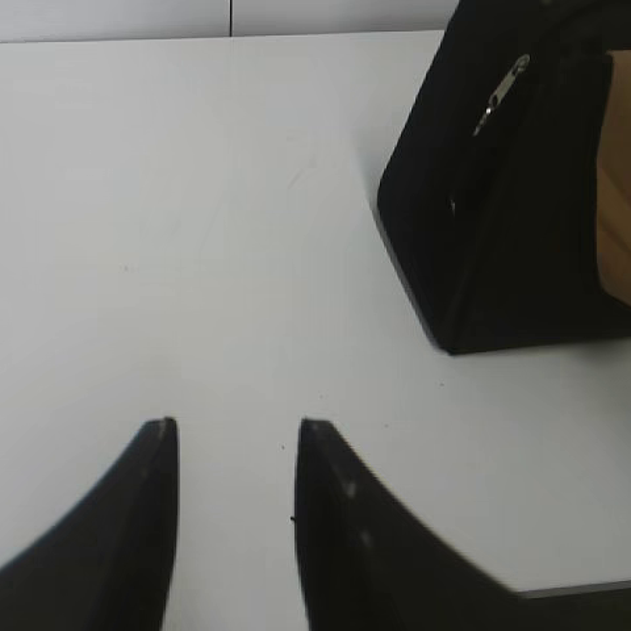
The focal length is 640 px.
Q: Locate the black bag with one point.
A: (487, 210)
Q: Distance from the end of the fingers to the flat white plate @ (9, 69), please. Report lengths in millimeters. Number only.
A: can't see any flat white plate
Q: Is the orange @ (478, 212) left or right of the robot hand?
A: no orange visible
